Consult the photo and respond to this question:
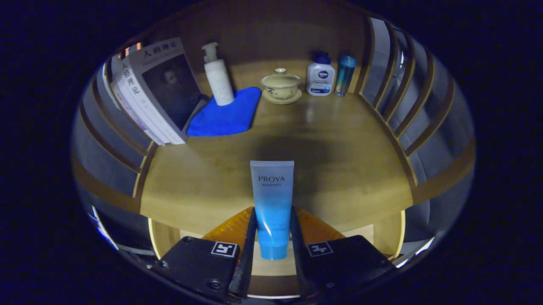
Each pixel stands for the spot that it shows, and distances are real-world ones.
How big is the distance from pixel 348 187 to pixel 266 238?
13.0 cm

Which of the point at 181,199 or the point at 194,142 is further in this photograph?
the point at 194,142

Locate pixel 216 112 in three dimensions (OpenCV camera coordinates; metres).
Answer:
(-0.124, -0.102, 0.256)

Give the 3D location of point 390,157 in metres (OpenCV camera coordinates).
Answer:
(0.211, 0.006, 0.182)

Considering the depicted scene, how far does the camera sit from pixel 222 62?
0.201 m

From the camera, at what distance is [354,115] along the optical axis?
25.2 cm

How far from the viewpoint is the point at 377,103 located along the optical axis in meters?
0.221

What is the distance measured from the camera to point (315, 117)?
0.252 m

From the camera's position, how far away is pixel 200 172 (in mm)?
196

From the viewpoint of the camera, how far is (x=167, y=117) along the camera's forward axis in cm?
17.9

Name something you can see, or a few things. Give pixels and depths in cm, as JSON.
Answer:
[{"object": "pale-to-bright-blue squeeze tube", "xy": [272, 199], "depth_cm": 11.3}, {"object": "blue cloth", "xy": [229, 113], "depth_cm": 24.7}, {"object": "teal bottle", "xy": [344, 75], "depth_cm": 24.1}, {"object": "white-and-blue bottle", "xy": [320, 76], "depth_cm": 23.9}, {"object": "white pump bottle", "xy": [218, 78], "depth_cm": 22.3}, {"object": "saucer", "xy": [282, 101], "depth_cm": 26.6}]

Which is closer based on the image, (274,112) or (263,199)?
(263,199)

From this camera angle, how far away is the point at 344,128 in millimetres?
229

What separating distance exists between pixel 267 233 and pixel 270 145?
0.150 m

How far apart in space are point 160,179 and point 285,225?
0.807 feet

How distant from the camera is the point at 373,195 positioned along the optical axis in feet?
0.496

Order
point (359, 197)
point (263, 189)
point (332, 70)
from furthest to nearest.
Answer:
point (332, 70) > point (359, 197) > point (263, 189)

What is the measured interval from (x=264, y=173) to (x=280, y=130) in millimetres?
142
